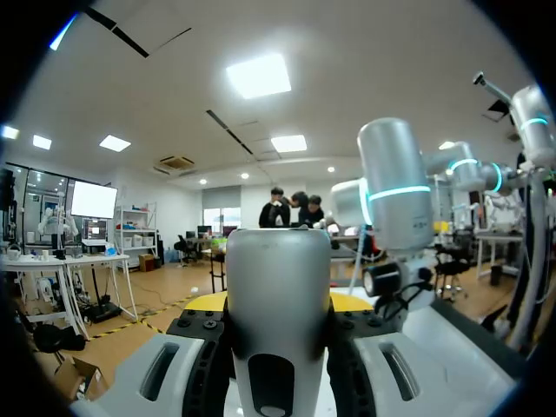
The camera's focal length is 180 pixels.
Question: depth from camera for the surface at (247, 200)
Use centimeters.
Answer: 535.9 centimeters

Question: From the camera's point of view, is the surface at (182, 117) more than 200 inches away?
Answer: nope

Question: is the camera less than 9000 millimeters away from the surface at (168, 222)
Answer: yep

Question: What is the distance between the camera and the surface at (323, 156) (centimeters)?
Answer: 399.5 centimeters

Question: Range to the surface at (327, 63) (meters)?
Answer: 1.392 meters

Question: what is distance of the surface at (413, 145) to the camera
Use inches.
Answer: 7.9 inches

